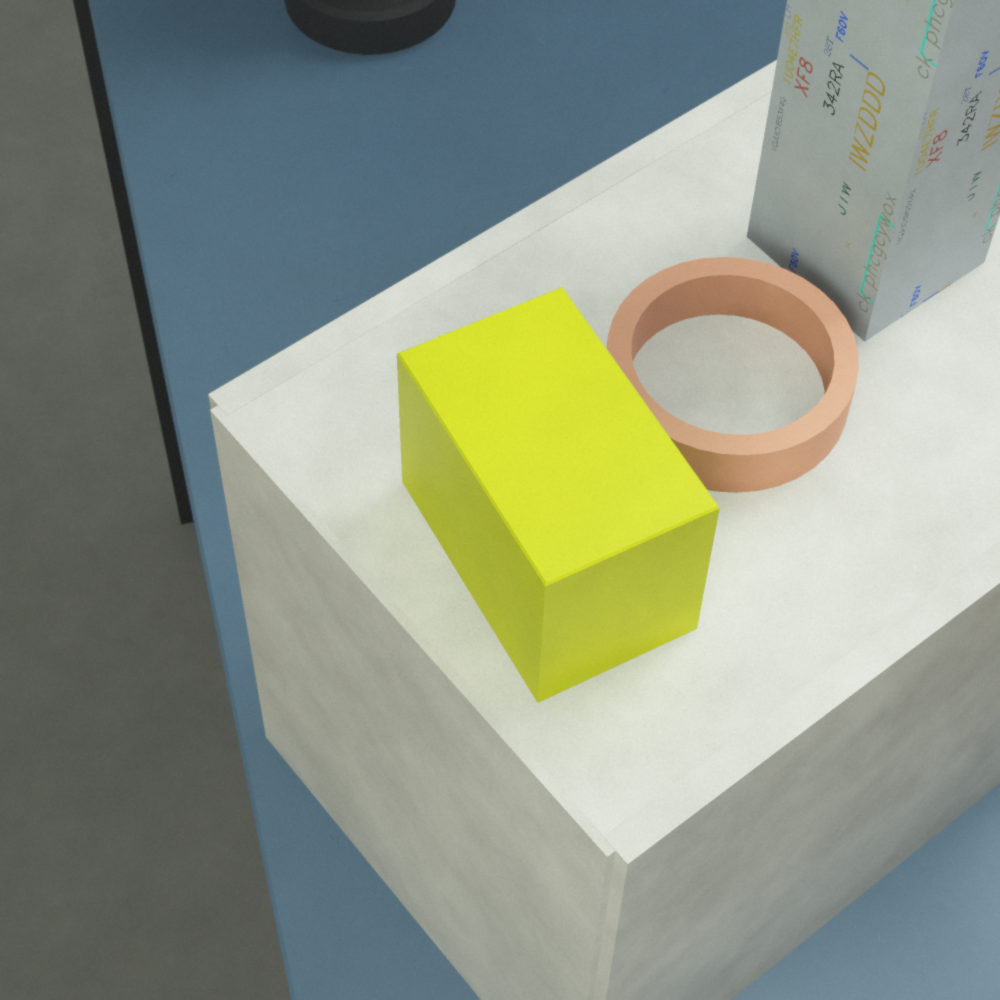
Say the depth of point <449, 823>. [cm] 80.5
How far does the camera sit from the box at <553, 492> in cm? 65.7
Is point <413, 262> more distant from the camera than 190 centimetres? No.
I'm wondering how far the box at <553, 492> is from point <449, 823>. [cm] 20.0
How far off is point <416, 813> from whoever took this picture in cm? 83.7
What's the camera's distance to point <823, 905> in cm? 91.0
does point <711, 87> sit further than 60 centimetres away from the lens Yes.
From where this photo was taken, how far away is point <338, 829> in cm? 96.3
